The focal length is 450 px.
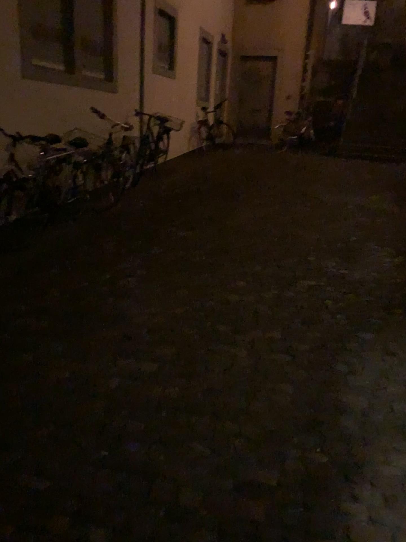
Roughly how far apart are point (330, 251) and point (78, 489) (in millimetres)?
3132

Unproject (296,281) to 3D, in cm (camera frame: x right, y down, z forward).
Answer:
(73, 13, 350)

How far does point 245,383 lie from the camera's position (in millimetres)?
2293

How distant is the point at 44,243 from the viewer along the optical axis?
437cm

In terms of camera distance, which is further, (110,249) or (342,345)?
(110,249)

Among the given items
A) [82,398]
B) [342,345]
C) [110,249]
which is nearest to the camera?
[82,398]

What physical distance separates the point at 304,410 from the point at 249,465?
44 cm

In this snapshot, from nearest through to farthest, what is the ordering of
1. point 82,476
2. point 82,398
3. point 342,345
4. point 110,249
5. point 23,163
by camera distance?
point 82,476 < point 82,398 < point 342,345 < point 110,249 < point 23,163

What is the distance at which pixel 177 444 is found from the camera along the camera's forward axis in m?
1.89

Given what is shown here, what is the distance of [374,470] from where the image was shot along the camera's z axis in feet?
5.76

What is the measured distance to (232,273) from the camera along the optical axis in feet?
12.1

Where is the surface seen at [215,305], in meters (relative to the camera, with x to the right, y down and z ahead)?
(0.09, 0.28, 3.13)

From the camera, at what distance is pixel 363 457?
182 centimetres

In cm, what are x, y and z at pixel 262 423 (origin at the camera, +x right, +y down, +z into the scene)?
(27, 71, 200)

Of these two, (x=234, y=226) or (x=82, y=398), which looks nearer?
(x=82, y=398)

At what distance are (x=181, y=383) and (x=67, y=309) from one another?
1166 mm

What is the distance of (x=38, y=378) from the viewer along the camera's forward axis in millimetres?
2332

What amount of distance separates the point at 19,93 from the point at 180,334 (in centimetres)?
313

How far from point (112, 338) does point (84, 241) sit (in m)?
1.95

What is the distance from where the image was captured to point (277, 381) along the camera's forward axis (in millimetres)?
2307

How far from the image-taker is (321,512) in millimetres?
1578

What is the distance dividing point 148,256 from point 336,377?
2.19m

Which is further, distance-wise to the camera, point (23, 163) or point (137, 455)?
point (23, 163)
